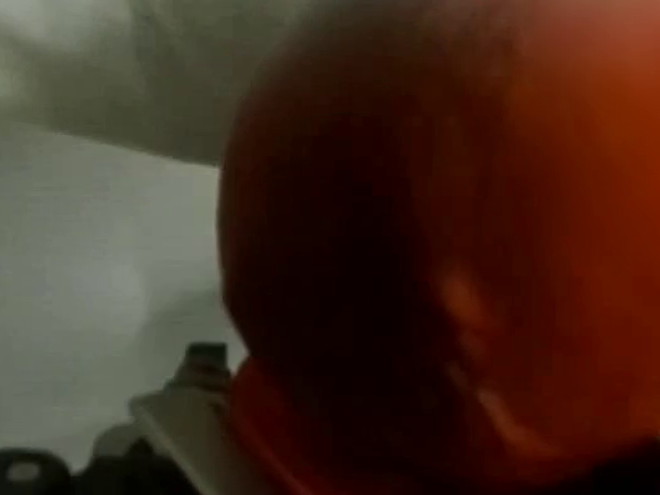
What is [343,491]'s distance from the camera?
4.27 inches

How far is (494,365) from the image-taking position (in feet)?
0.31

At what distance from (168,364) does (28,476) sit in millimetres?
209

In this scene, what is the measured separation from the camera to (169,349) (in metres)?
0.31

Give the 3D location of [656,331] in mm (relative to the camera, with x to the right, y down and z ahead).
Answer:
(32, 8, 97)

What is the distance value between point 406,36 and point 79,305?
236 millimetres

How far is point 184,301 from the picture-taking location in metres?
0.30

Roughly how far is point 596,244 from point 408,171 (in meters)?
0.02

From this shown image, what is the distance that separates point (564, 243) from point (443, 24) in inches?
0.98

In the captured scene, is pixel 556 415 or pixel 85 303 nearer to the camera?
pixel 556 415

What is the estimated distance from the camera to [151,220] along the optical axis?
11.57 inches

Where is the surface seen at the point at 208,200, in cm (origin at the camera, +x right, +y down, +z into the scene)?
(-3.9, -1.5, 29.0)

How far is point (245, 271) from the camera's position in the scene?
0.355 ft

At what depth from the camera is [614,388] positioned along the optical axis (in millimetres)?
97

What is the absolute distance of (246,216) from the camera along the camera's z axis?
107 millimetres

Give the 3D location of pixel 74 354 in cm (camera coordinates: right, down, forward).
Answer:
(-9.1, 3.8, 31.6)

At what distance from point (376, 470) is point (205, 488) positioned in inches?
0.82

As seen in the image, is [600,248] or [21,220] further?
[21,220]

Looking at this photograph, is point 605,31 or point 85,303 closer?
point 605,31

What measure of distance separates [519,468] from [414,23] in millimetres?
48

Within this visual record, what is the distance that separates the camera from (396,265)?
0.10 metres
